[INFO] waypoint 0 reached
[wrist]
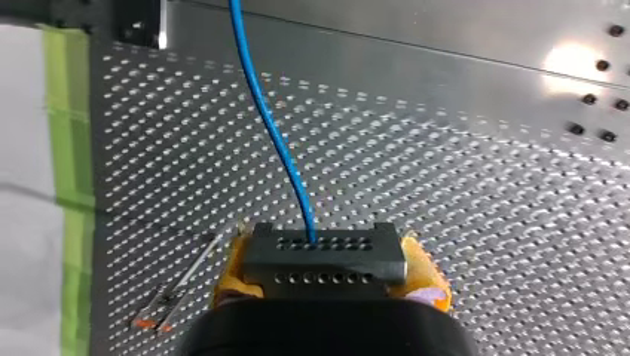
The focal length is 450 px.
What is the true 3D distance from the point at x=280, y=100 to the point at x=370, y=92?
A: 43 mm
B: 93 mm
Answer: B
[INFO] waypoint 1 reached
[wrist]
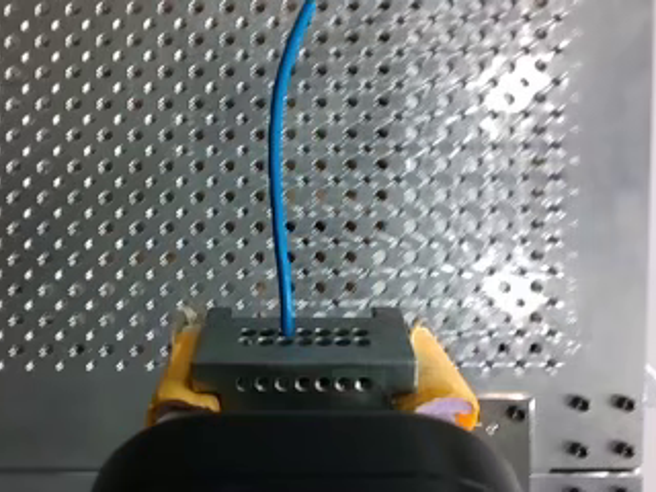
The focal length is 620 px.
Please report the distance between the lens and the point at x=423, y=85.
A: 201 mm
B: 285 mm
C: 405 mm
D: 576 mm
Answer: C
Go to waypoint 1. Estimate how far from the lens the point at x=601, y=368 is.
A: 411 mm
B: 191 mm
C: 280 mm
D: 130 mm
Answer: A
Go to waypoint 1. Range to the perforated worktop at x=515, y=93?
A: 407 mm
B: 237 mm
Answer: A
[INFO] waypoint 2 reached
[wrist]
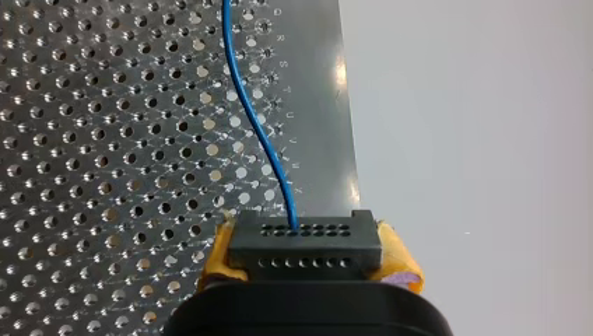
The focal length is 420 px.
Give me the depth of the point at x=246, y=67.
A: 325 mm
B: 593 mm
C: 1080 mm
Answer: A
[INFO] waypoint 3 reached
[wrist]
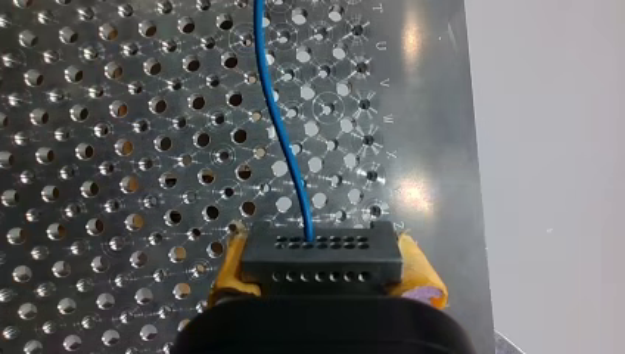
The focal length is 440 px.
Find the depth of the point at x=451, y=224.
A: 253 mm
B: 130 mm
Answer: A
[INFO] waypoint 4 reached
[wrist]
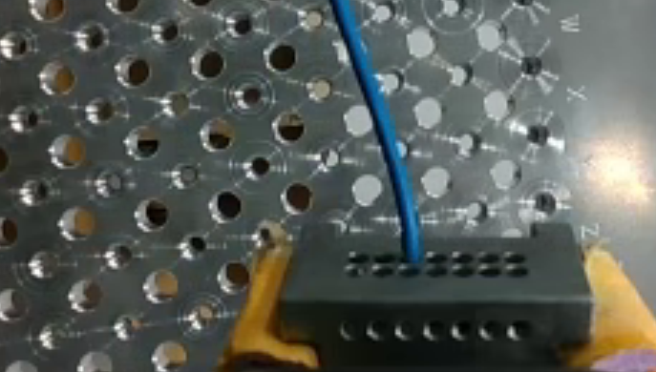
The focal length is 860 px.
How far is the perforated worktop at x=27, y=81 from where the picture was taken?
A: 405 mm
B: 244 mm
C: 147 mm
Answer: B
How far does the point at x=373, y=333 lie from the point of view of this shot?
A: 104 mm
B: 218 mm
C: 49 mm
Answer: A
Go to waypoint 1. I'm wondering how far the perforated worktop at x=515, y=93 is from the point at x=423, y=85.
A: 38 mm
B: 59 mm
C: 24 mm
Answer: B
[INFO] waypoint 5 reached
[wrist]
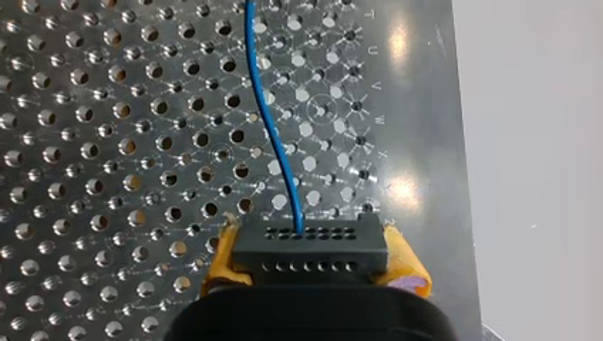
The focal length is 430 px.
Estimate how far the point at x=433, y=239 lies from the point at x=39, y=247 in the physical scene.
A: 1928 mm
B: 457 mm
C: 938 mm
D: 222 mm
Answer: D
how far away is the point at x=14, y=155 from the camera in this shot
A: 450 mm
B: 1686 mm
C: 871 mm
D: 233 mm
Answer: D
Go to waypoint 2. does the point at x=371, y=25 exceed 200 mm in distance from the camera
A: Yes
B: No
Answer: A
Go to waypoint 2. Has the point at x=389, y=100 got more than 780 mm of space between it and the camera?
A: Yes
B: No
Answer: B
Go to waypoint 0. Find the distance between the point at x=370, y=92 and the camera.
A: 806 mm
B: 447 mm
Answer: B
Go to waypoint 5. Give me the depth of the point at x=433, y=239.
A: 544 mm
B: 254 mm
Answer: B
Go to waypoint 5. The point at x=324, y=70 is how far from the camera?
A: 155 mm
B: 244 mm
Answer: B
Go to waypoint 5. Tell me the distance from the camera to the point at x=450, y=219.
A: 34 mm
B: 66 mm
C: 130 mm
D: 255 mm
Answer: D
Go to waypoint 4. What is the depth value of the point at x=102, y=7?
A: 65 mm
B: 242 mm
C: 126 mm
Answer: B
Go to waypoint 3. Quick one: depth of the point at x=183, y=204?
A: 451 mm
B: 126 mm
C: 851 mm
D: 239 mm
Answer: D
